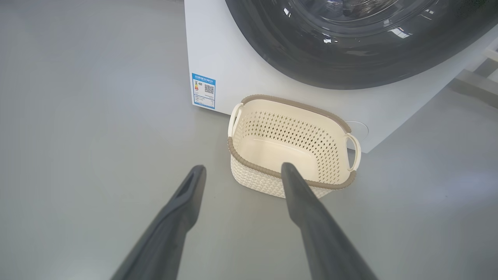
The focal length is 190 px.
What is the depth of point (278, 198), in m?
0.459
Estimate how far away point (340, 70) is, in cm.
36.0
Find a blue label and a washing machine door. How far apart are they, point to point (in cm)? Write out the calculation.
Blue label: pixel (203, 90), depth ≈ 51.6 cm
Washing machine door: pixel (311, 66), depth ≈ 36.6 cm
Difference in the image plane ≈ 24.4 cm
Depth difference = 51.6 - 36.6 = 15.0 cm
Straight-line distance = sqrt(difference in the image plane^2 + depth difference^2) = sqrt(24.4^2 + 15.0^2) = 28.6 cm
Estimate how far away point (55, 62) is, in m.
0.596
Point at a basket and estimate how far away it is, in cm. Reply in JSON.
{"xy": [295, 132], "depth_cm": 54.3}
